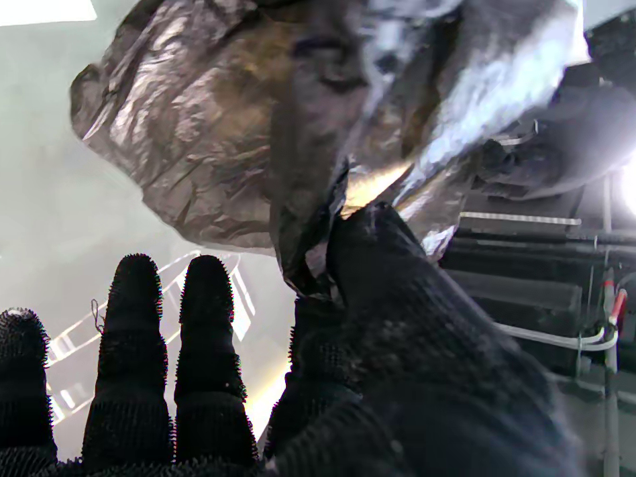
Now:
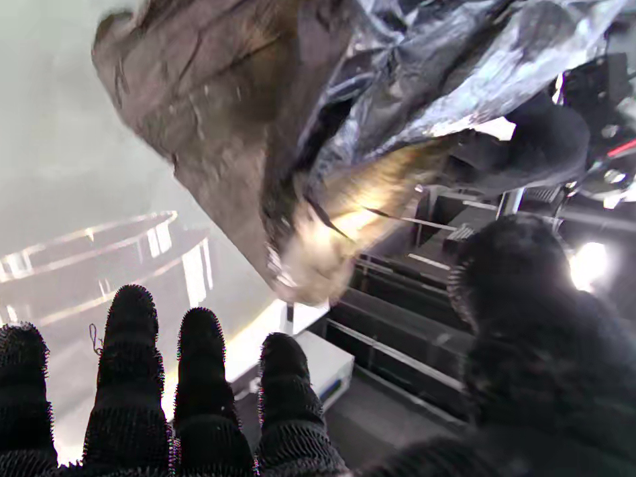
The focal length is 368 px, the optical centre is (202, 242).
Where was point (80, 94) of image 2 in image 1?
[75, 169]
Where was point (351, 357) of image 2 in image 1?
hidden
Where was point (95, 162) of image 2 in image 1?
[106, 227]
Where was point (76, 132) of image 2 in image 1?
[81, 205]
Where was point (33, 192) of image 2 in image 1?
[54, 273]
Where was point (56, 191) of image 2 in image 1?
[75, 266]
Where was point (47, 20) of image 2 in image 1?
[28, 111]
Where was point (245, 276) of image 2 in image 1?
[284, 291]
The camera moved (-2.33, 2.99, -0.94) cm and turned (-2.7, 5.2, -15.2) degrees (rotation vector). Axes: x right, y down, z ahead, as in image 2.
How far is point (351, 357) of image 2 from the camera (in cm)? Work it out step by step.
In image 1: hidden, so can't triangulate
Estimated depth: about 276.3 cm
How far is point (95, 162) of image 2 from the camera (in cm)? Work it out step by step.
In image 1: (106, 227)
Lens distortion: small
Without the rotation = (106, 227) rotated by (2.7, -5.2, 15.2) degrees = (79, 179)
Disparity in y = 179 - 162 = 17 px
Pixels from centre = 179 - 242 = -63 px
Depth = (focal length * move down - pixels from centre * move ahead) / disparity = (368 * 2.99 - (-63) * (-0.94)) / 17 = (1100.32 - 59.22) / 17 = 1041.1 / 17 = 61.2 cm
